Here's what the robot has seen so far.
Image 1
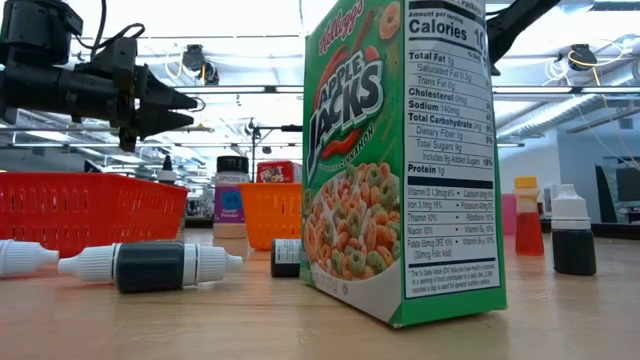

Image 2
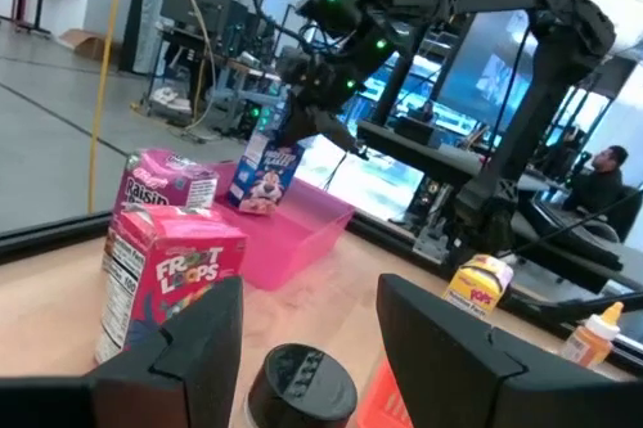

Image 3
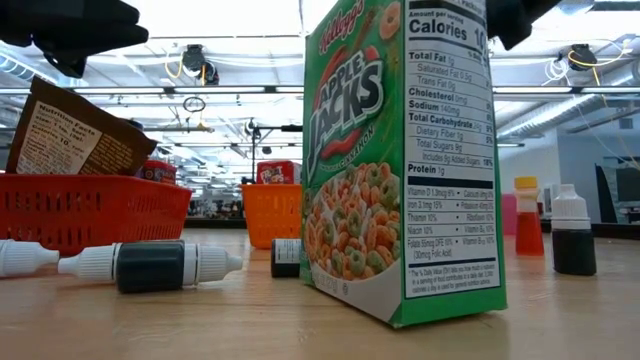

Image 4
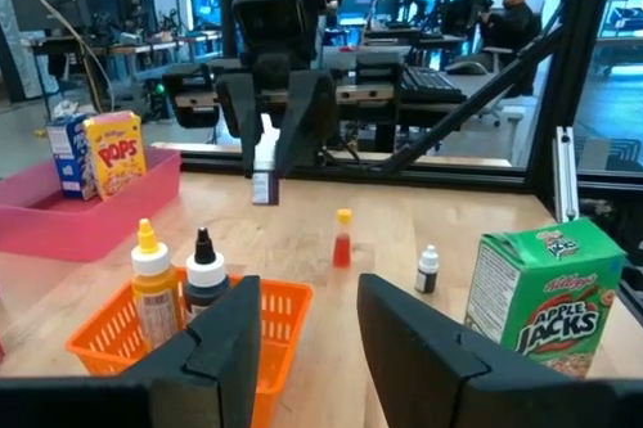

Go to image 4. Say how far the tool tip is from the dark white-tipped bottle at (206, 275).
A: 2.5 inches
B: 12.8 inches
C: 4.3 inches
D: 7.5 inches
D
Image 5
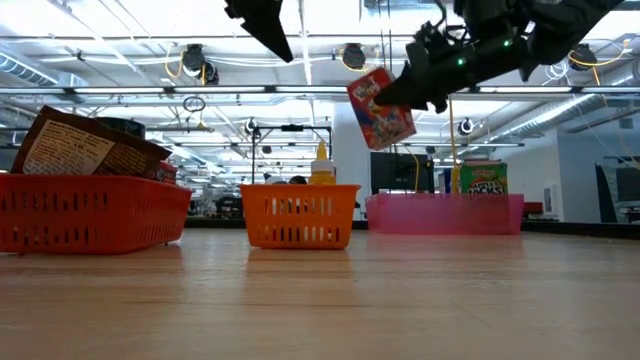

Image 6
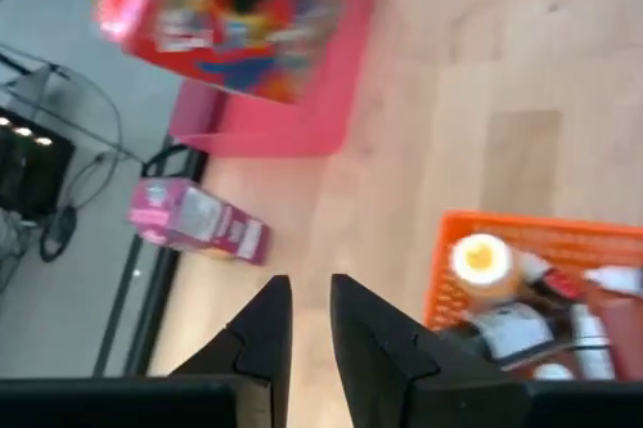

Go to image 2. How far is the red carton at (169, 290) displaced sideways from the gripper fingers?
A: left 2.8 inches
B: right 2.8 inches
A
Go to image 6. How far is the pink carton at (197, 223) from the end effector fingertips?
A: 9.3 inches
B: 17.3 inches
A
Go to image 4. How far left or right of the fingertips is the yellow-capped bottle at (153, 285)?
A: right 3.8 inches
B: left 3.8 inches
B
